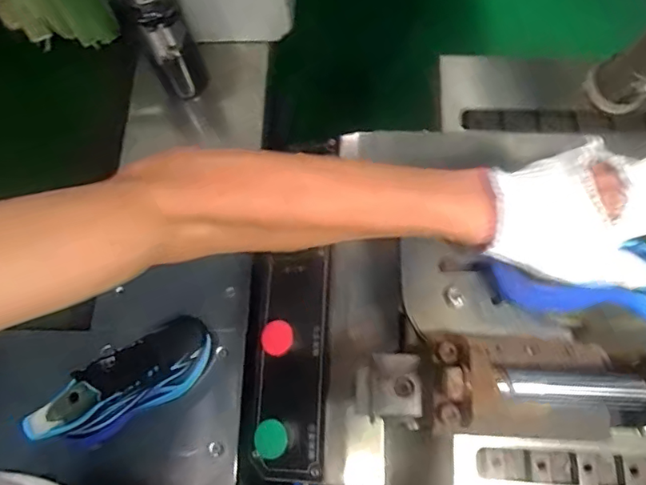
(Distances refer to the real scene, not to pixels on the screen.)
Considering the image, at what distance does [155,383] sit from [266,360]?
168 millimetres

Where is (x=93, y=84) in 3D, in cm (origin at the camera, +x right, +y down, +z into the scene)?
(-45.1, -31.1, 105.0)

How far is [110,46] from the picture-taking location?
0.985m

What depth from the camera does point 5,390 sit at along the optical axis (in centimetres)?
73.2

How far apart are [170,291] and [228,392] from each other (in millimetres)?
175

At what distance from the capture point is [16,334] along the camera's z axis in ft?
2.547

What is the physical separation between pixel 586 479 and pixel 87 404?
21.89 inches

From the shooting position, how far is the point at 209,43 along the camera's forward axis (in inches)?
37.76

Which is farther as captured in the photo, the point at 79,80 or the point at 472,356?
the point at 79,80

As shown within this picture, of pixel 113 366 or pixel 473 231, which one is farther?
pixel 113 366

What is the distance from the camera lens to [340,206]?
0.364m

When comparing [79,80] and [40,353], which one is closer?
[40,353]

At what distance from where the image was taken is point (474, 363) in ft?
1.404

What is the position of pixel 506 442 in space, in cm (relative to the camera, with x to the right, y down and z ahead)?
(16.5, 18.0, 48.2)

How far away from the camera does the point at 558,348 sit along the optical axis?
47.8 cm

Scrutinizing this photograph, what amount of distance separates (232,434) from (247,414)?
7.7cm

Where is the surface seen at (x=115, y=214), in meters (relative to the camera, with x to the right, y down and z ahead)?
(-0.124, -0.017, 0.318)

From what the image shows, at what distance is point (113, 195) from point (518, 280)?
13.65 inches

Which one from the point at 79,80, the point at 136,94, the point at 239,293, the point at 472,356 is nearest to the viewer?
the point at 472,356

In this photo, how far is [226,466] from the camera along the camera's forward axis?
72.6cm

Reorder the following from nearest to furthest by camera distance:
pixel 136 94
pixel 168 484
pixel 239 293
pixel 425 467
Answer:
1. pixel 425 467
2. pixel 168 484
3. pixel 239 293
4. pixel 136 94

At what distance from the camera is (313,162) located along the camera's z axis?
14.51 inches

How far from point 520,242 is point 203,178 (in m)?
0.222
